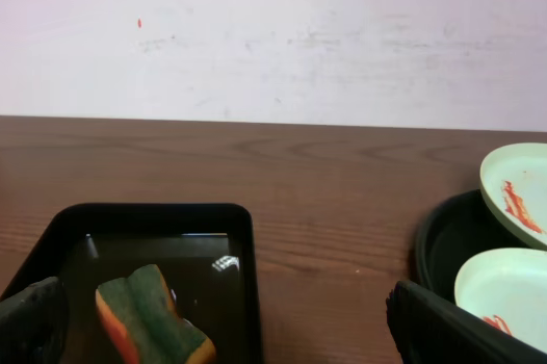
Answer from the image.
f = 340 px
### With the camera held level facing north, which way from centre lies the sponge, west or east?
west

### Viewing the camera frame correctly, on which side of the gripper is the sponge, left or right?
left

